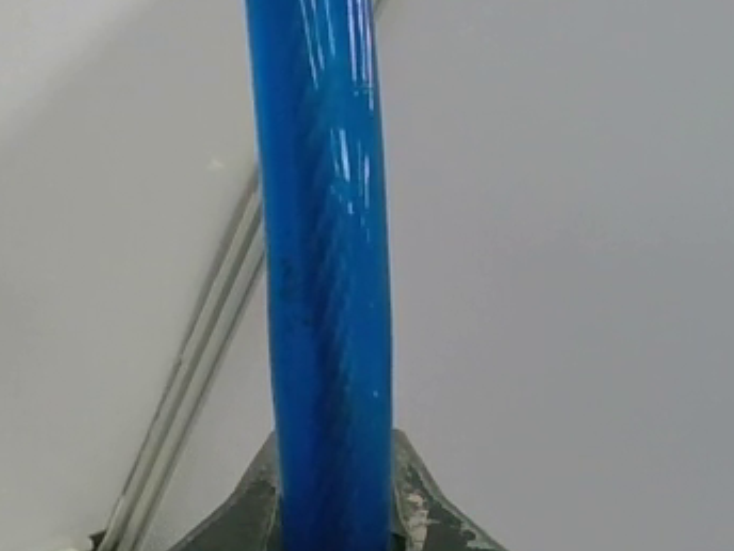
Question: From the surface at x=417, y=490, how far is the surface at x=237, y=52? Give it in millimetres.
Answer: around 653mm

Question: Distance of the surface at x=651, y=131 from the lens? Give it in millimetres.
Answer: around 663mm

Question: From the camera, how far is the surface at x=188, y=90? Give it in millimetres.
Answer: around 688mm

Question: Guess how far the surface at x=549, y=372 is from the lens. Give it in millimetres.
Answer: around 703mm

